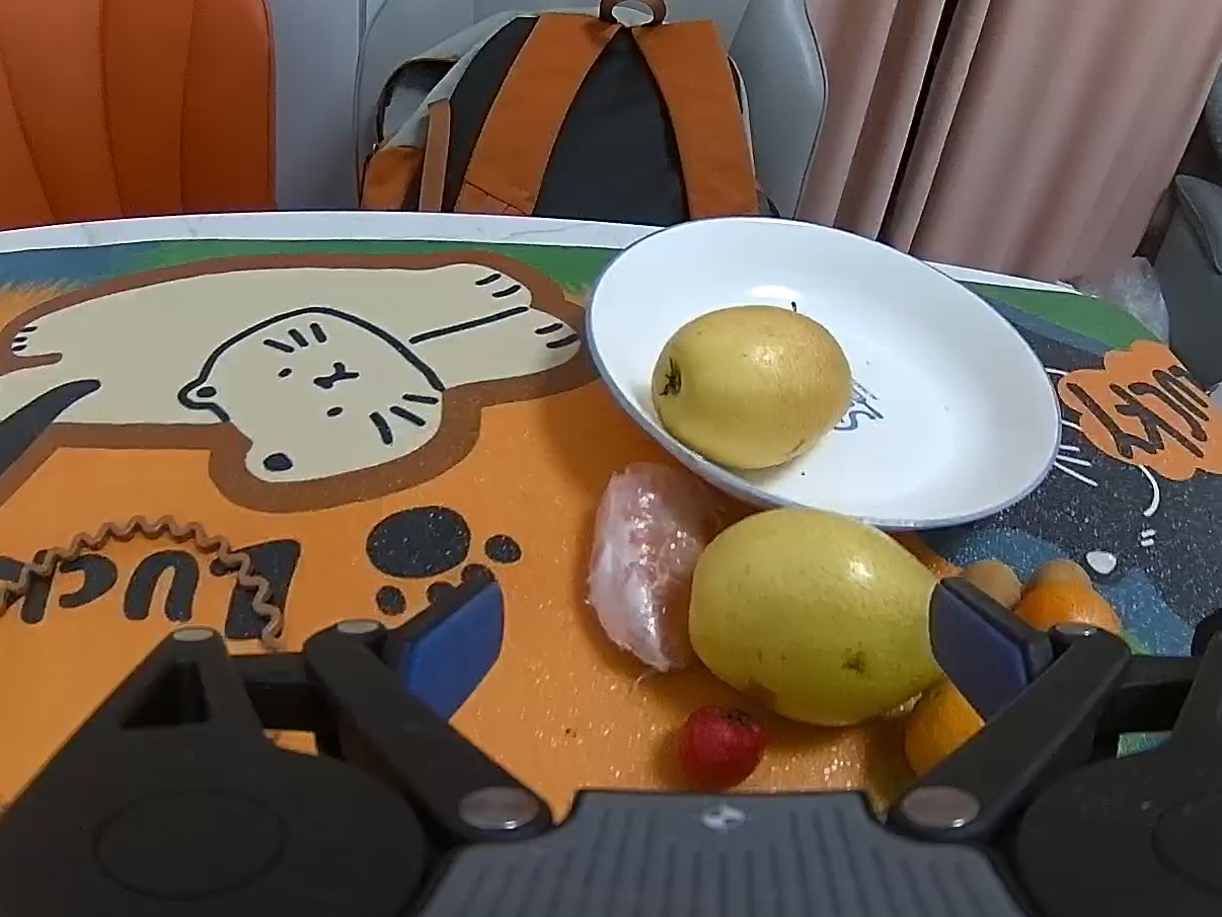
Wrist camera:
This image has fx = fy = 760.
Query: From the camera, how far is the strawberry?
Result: 0.193 m
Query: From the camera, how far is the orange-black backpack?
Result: 0.619 m
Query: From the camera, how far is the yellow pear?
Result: 0.258 m
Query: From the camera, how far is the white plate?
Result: 0.334 m
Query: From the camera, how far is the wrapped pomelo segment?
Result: 0.232 m
